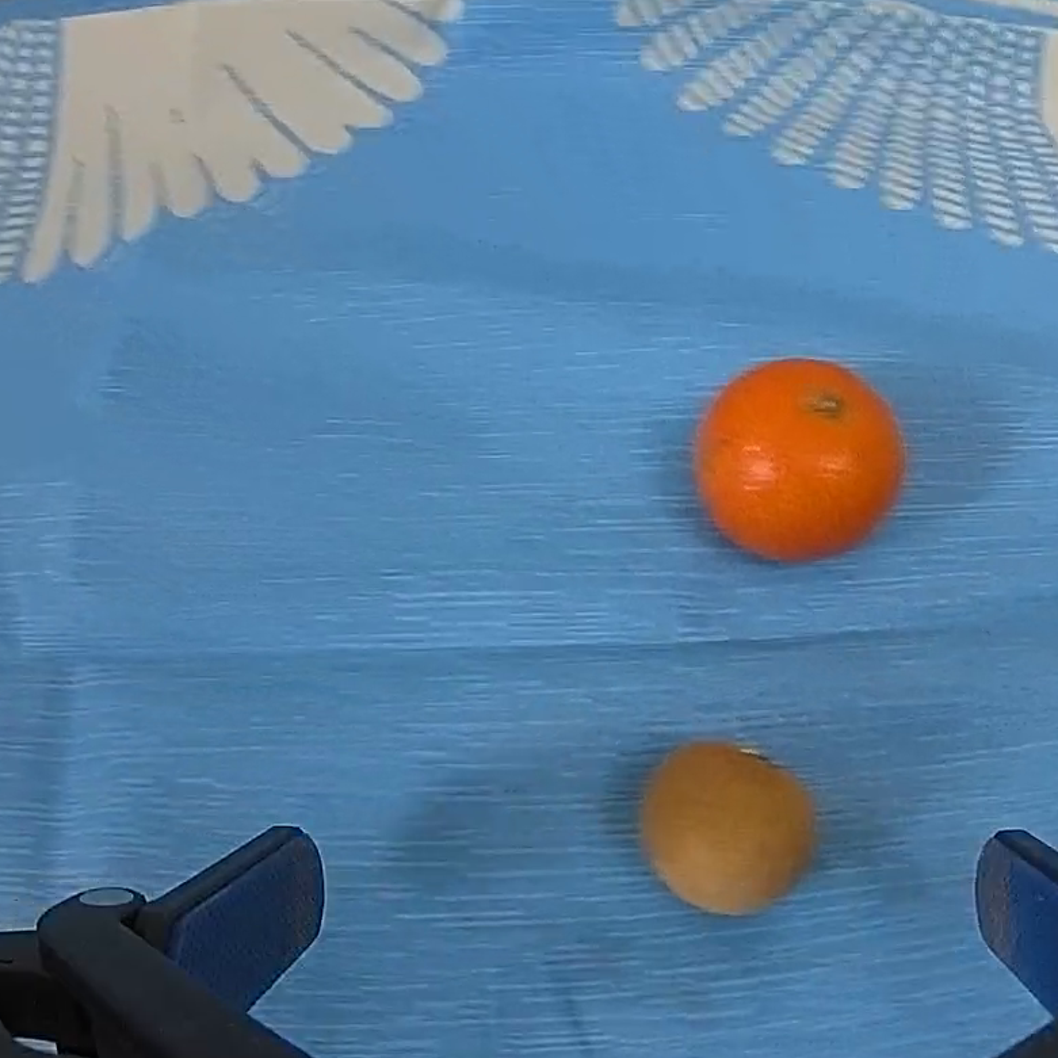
How wide is the brown fruit, so I know how far to open the claw? Roughly is fine.
around 27 mm
Tell me the distance from the viewpoint to the brown fruit. Roughly is fine.
around 147 mm
